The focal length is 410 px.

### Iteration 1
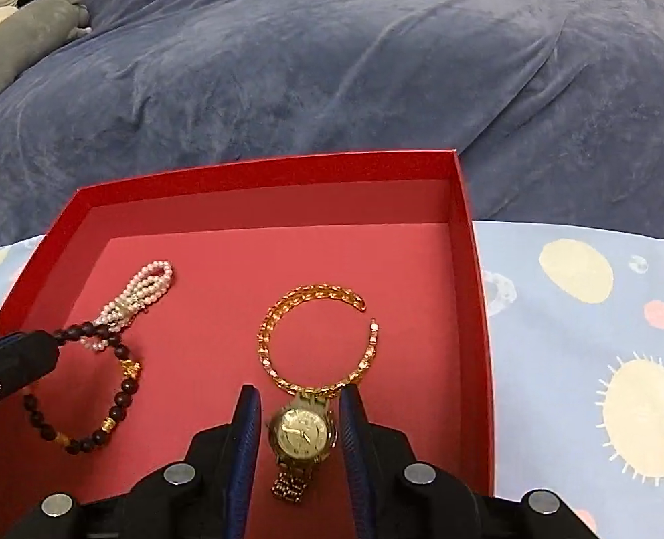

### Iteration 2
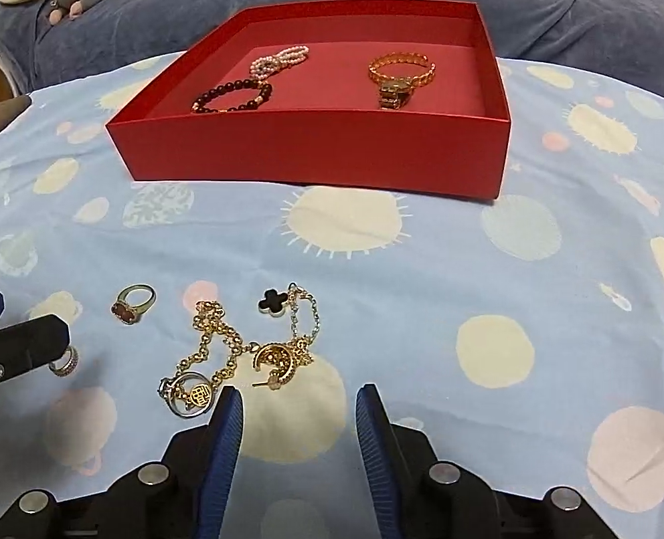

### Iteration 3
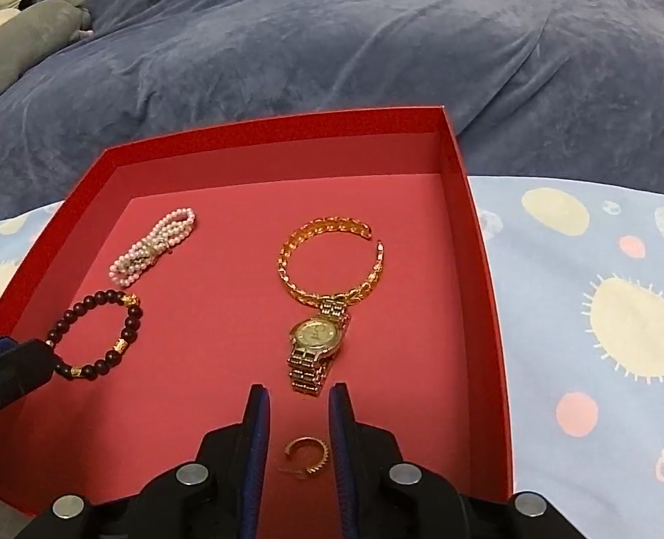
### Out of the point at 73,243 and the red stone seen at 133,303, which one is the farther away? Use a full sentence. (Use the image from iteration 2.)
Between the point at 73,243 and the red stone seen at 133,303, the one lying at greater depth is the point at 73,243.

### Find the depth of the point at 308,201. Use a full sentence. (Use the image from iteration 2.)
The z-distance from the camera to the point at 308,201 is 22 centimeters.


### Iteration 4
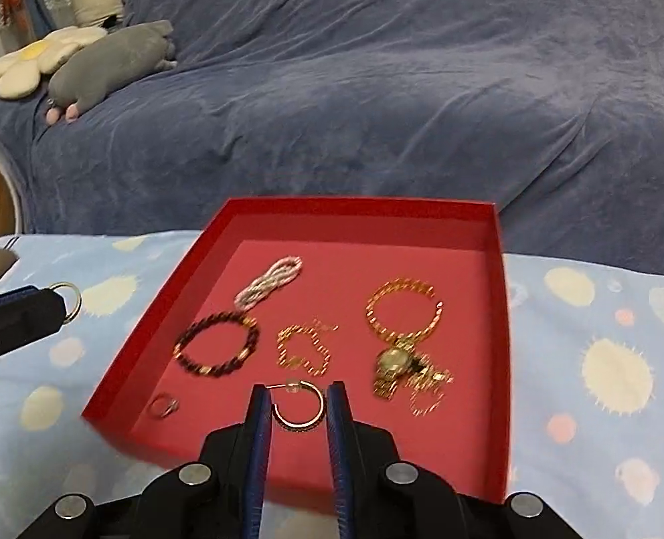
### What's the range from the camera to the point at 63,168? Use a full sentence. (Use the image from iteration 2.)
The photo places the point at 63,168 at a depth of 29 centimeters.

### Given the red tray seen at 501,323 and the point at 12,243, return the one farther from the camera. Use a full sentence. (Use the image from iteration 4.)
Of the red tray seen at 501,323 and the point at 12,243, the one with the larger depth is the point at 12,243.

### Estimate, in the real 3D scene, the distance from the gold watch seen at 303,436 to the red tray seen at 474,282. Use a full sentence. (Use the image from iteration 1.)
The real-world distance between the gold watch seen at 303,436 and the red tray seen at 474,282 is approximately 8 centimeters.

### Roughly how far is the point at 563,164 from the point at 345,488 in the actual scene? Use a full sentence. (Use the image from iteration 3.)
In the real scene, the point at 563,164 and the point at 345,488 are separated by 69 centimeters, point to point.

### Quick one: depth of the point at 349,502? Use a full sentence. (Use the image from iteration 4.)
The camera is separated from the point at 349,502 by 7 centimeters.

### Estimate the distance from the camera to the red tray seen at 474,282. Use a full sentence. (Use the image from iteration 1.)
The range from the camera to the red tray seen at 474,282 is 15 centimeters.

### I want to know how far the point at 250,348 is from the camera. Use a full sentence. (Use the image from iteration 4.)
Seen from the camera, the point at 250,348 lies at a depth of 29 centimeters.

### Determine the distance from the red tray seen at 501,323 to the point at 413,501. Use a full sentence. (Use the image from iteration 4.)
Between the red tray seen at 501,323 and the point at 413,501, the distance is 19 centimeters.

